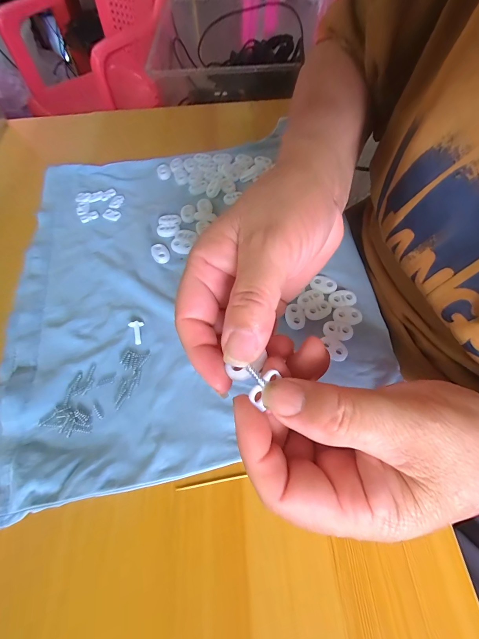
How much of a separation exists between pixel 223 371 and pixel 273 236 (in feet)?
0.217

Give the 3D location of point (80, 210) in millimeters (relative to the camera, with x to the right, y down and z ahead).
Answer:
(-168, -115, 297)

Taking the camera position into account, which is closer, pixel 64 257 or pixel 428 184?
pixel 428 184

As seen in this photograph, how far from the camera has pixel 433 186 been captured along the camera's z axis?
0.545ft

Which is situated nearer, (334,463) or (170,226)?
(334,463)

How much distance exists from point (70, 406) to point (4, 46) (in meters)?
1.547

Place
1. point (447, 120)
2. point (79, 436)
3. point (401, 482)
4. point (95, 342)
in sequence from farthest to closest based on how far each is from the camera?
point (95, 342) > point (79, 436) > point (447, 120) > point (401, 482)

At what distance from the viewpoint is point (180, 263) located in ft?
0.848

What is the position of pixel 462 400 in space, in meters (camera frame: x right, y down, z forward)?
(0.089, 0.032, 0.113)

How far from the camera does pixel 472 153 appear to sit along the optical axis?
0.504 ft

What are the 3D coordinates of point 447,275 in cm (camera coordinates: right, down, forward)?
(12.3, -2.6, 16.7)

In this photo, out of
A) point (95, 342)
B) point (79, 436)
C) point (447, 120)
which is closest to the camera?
point (447, 120)

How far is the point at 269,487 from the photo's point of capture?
0.108 m

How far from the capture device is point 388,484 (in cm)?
10.4

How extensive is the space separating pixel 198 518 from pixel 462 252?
223 millimetres

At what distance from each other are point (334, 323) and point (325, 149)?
120 mm

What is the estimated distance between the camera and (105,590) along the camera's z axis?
15.7 cm

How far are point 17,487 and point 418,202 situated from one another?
0.978ft

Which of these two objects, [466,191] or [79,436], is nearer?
[466,191]

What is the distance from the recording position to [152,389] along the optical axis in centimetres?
20.3

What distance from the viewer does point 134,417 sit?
0.194 m

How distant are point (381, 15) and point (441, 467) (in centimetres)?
26.9

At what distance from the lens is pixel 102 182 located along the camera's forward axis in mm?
316
